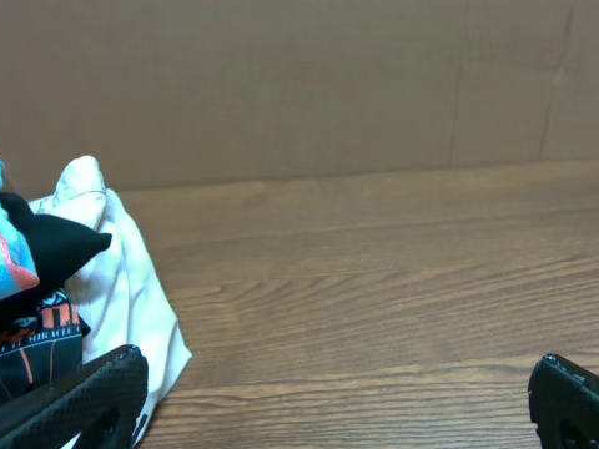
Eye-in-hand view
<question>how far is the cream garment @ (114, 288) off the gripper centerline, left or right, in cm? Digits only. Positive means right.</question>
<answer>-17.5</answer>
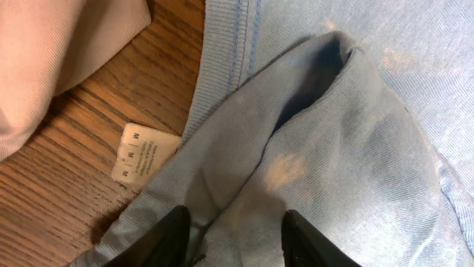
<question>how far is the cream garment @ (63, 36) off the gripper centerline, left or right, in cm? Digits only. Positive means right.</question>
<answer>-5.1</answer>
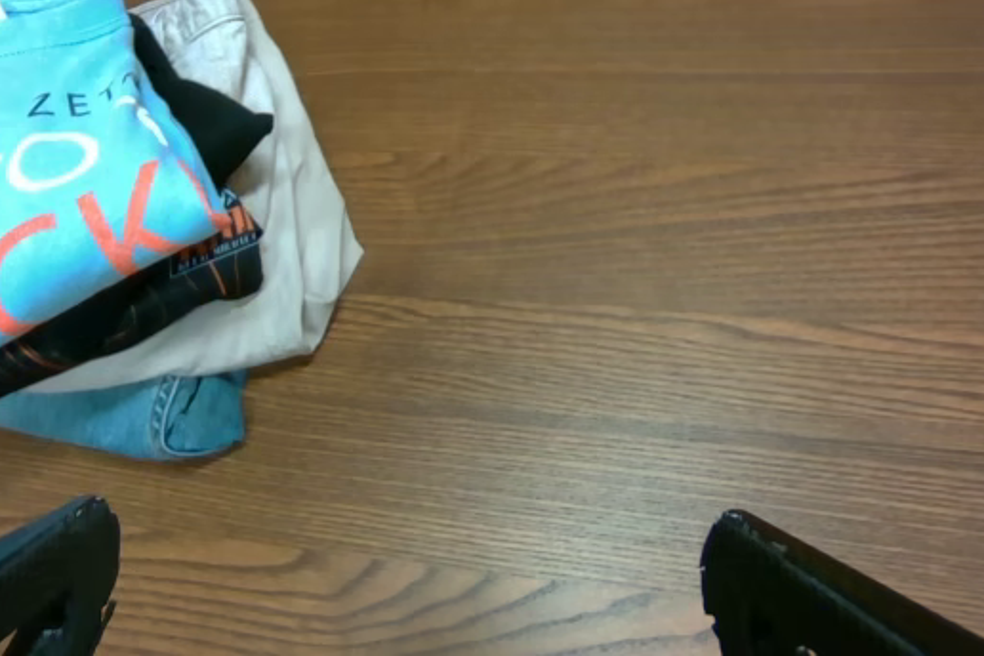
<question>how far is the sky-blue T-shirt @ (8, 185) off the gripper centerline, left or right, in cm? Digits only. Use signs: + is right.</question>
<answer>-17.0</answer>
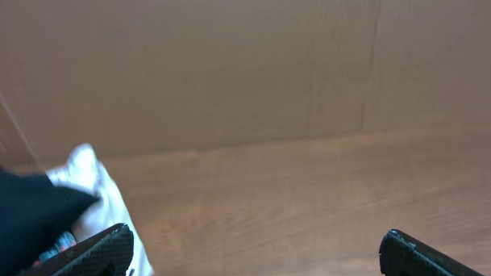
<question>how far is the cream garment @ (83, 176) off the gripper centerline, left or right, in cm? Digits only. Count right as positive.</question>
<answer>-24.9</answer>
